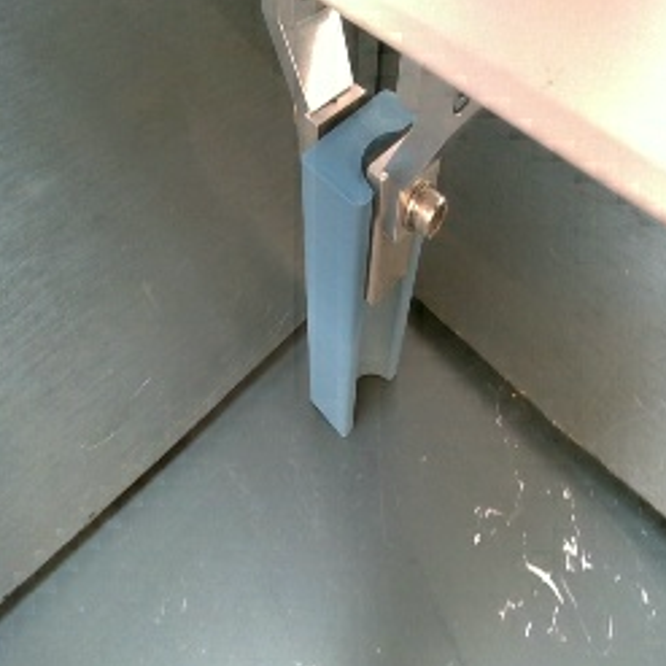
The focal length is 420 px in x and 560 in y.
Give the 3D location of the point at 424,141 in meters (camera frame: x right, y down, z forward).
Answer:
(0.023, -0.036, 0.107)

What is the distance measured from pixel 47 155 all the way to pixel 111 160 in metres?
0.022

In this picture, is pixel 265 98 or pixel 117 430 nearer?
pixel 117 430

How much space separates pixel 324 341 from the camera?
0.171 meters

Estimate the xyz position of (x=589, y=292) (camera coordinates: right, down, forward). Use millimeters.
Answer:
(104, -12, 171)

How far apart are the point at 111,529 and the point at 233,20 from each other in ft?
0.578

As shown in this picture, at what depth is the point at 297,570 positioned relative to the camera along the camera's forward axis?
6.37 inches

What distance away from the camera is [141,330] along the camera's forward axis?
0.176 metres

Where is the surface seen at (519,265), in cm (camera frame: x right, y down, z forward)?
(8.2, -2.2, 18.6)

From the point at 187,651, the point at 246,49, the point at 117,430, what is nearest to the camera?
the point at 187,651

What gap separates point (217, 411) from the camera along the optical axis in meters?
0.196

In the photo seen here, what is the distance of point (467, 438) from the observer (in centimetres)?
18.5

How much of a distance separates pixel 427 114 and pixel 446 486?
116 millimetres

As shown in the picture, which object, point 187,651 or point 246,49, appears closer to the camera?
point 187,651

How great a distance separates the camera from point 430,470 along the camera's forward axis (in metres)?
0.179

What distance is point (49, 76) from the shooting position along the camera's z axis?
0.522ft

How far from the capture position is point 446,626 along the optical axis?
0.492 ft

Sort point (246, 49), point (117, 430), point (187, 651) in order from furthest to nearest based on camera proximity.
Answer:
1. point (246, 49)
2. point (117, 430)
3. point (187, 651)

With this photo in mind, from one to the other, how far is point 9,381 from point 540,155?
225mm

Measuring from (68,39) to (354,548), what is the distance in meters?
0.186

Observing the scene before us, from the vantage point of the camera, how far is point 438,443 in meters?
0.185

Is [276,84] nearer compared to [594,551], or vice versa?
[594,551]

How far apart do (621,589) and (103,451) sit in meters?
0.202
